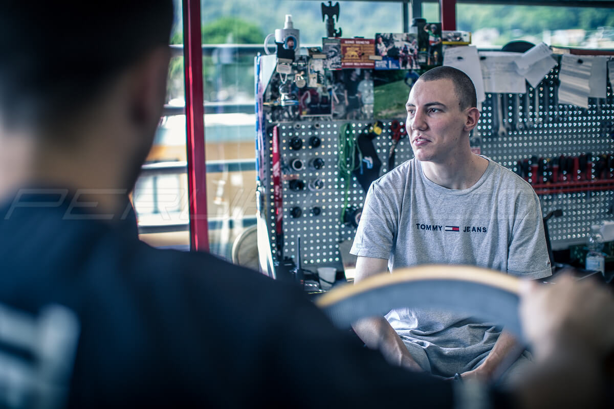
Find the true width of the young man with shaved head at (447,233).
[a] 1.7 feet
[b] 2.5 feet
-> [a]
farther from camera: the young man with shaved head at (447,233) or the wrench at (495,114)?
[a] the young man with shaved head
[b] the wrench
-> [b]
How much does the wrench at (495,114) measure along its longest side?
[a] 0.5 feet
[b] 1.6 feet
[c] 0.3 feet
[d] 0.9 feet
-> [a]
